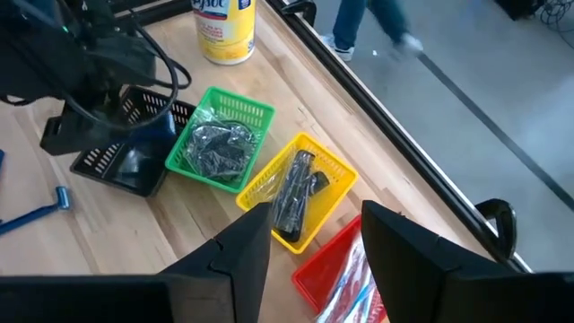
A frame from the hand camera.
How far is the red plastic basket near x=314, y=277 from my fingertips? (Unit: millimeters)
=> It measures 325 mm.
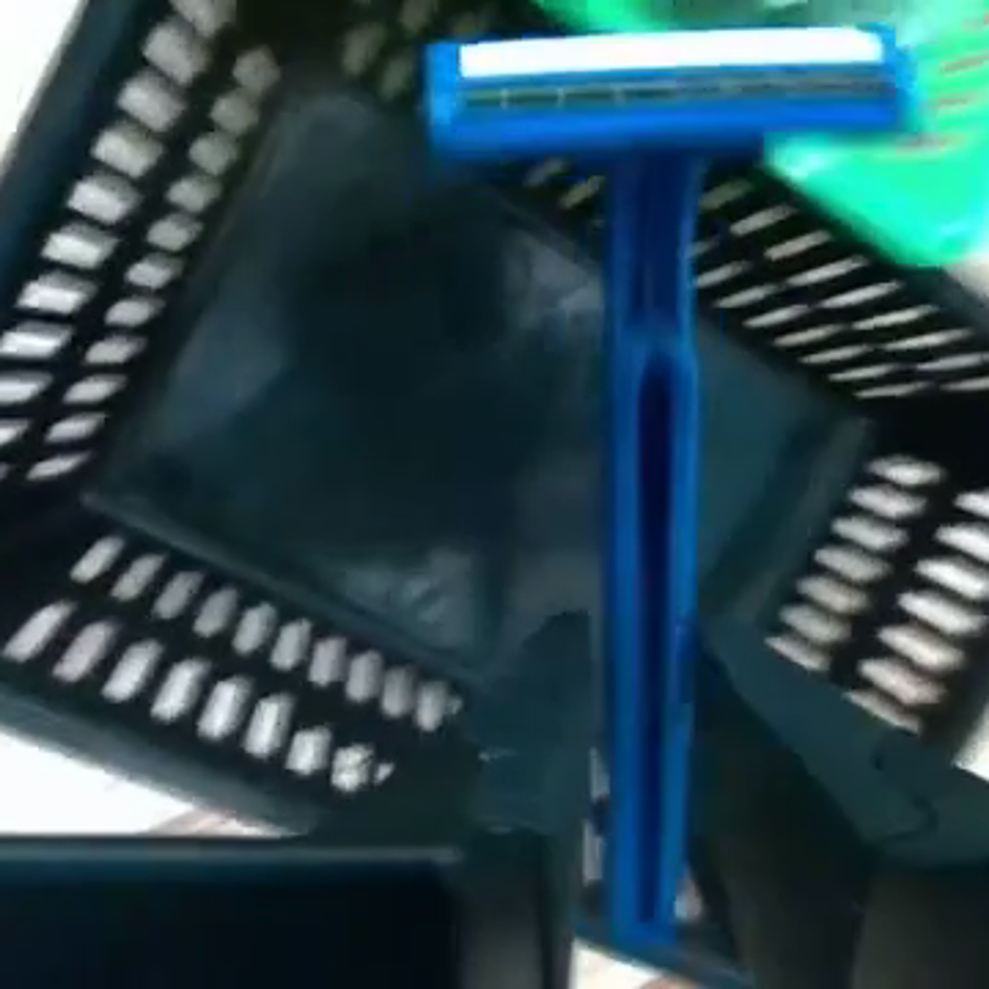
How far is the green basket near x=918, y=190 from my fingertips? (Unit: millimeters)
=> It measures 74 mm.
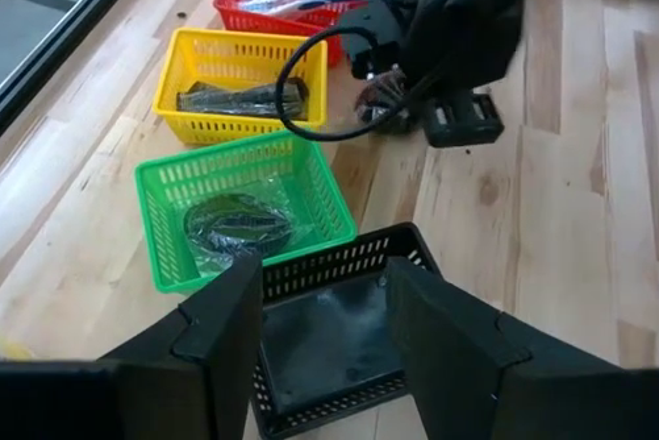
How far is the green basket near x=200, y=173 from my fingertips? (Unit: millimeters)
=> It measures 273 mm.
